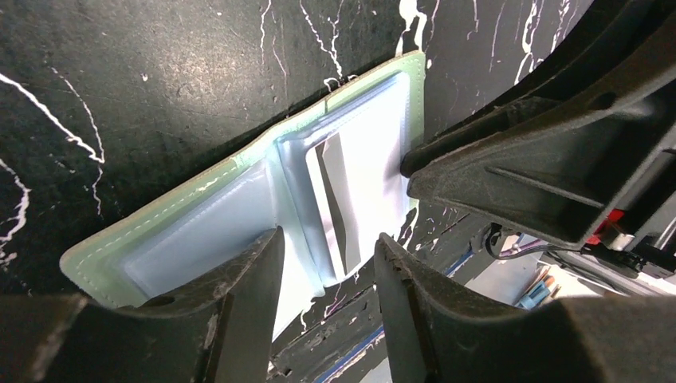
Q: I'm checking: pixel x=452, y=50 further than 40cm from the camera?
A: Nope.
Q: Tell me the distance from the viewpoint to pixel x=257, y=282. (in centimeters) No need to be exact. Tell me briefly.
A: The estimated depth of pixel x=257, y=282 from the camera is 10cm.
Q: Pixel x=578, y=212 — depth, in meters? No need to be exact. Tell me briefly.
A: Seen from the camera, pixel x=578, y=212 lies at a depth of 0.15m.
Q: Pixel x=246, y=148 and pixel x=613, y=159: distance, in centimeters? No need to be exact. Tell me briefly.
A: From pixel x=246, y=148 to pixel x=613, y=159 it is 15cm.
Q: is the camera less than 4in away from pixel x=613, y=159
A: Nope.
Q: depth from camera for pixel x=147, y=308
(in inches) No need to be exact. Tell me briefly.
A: Pixel x=147, y=308 lies at roughly 3in from the camera.
